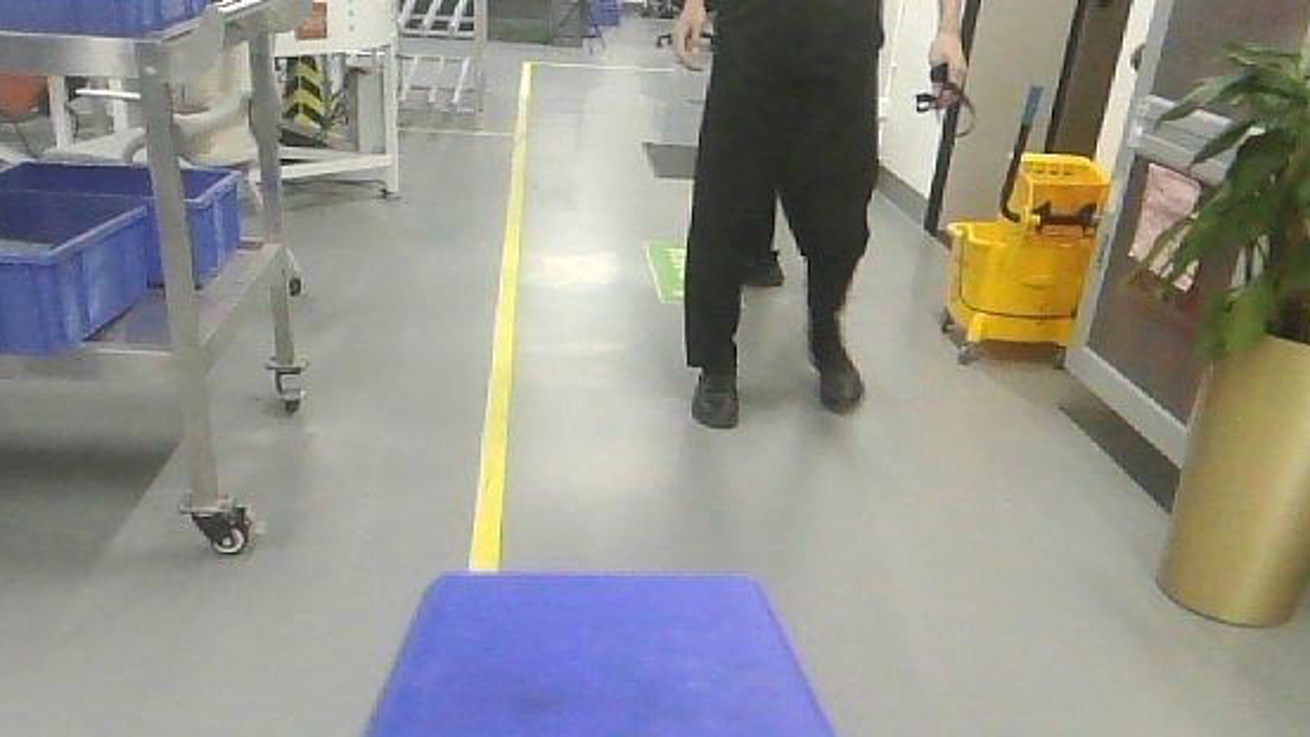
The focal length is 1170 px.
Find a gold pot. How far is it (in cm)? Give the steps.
Location: (1259, 475)
Edges: (1236, 623), (1299, 341)
Size in the image = √((1299 - 1236)² + (623 - 341)²) = 289 px
Physical size ≈ 49.2 cm
Depth = focal length × physical size / size in the image = 1170 × 49.2 / 289 = 199.2 cm
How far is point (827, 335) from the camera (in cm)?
279.6
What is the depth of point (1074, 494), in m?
2.438
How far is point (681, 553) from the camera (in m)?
2.148
